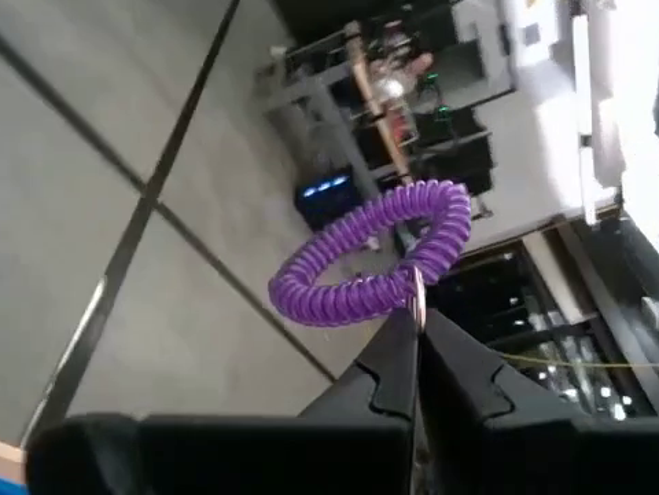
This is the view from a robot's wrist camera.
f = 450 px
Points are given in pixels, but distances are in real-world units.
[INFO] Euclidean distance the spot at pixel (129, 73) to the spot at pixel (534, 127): 3.25 meters.
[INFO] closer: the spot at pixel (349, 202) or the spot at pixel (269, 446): The spot at pixel (269, 446).
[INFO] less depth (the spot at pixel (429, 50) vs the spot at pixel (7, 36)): The spot at pixel (7, 36).
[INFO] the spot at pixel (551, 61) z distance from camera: 3.49 meters.
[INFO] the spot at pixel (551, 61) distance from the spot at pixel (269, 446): 4.19 meters.
